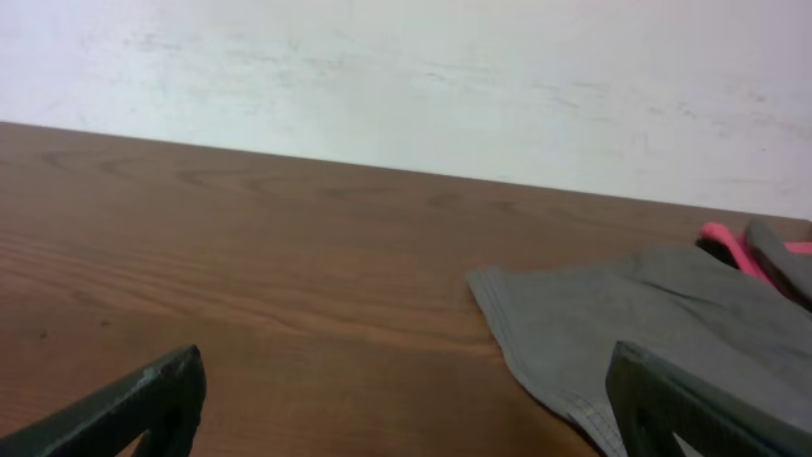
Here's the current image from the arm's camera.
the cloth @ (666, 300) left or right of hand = right
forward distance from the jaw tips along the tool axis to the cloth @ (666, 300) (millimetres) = 238
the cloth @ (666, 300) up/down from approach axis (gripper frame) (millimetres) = down by 142
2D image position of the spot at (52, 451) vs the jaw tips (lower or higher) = lower
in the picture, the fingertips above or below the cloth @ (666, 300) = below
